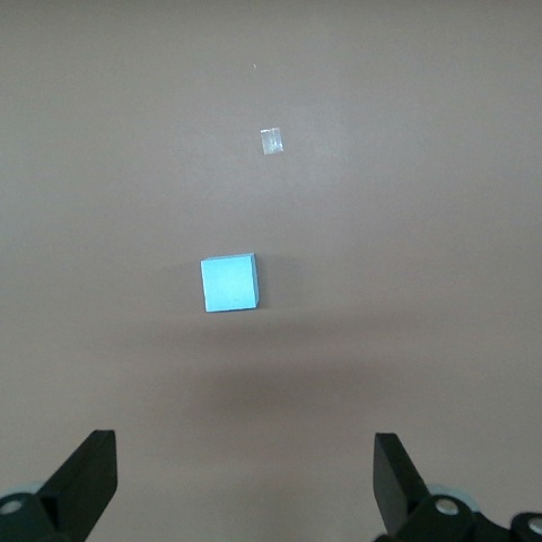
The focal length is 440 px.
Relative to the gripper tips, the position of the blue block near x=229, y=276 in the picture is higher.
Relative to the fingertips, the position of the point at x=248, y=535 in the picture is lower.
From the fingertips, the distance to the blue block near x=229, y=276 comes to 369mm.
